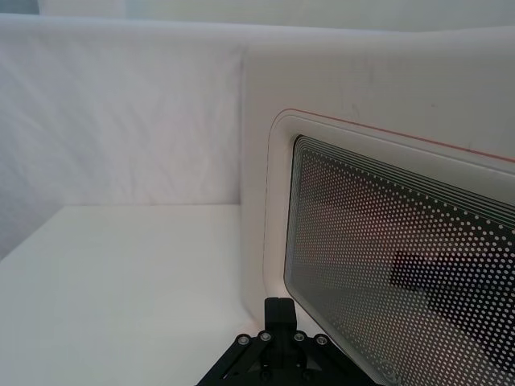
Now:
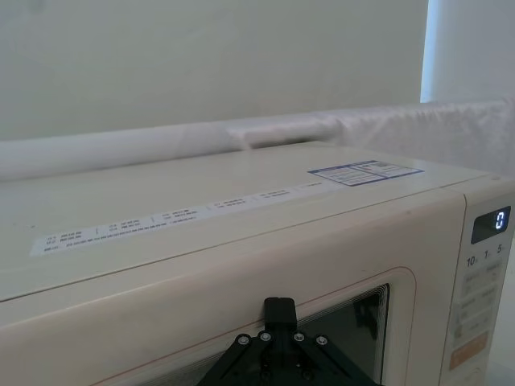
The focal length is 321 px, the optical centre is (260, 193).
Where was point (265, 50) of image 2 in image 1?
out of view
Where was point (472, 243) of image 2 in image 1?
out of view
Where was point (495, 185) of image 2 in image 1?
out of view
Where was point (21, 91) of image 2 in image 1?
out of view
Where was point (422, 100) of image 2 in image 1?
out of view
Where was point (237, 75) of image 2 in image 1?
out of view
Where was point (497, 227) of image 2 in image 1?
out of view
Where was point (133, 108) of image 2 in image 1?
[332, 19]
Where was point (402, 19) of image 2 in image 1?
out of view
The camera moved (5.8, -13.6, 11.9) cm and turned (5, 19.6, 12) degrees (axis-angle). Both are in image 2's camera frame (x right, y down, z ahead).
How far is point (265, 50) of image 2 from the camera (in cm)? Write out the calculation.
In image 1: out of view, so can't triangulate
Estimated depth ≈ 58.0 cm
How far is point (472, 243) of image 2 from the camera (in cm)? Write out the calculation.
In image 1: out of view, so can't triangulate
Estimated depth ≈ 25.8 cm
